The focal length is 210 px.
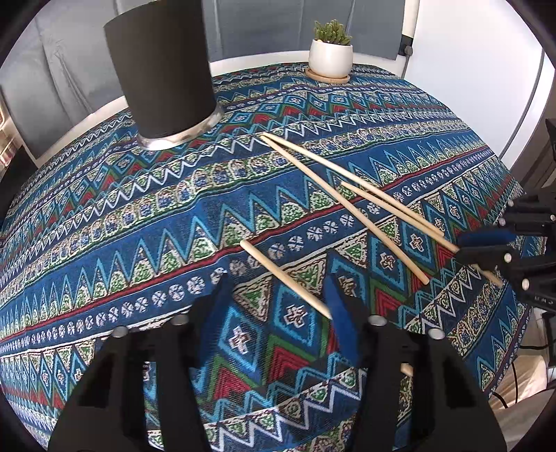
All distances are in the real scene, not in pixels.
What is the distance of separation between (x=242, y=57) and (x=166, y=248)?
19.02 inches

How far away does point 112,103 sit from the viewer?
0.322m

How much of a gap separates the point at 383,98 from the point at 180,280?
1.257 ft

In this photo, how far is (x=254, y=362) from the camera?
4.01 inches

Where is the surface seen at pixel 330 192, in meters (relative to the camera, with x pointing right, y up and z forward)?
(0.043, 0.027, 0.166)

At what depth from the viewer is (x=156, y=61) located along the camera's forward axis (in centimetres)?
12.6

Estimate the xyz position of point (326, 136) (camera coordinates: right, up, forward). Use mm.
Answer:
(52, 96, 209)

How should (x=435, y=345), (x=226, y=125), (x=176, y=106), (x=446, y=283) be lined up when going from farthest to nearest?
(x=226, y=125)
(x=176, y=106)
(x=446, y=283)
(x=435, y=345)

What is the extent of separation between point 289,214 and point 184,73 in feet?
0.560

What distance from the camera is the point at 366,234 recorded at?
0.146 metres

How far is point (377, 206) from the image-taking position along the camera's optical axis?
0.160 metres

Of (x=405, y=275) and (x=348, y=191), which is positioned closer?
(x=405, y=275)

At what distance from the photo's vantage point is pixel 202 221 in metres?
0.151

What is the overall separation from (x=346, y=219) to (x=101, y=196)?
0.239m

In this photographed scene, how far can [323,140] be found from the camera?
20.5cm

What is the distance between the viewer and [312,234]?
0.146 meters

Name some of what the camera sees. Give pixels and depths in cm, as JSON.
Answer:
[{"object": "tall black cylindrical holder", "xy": [163, 73], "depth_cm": 14.0}, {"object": "patterned blue tablecloth", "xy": [139, 216], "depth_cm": 15.4}]

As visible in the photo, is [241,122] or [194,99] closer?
[194,99]
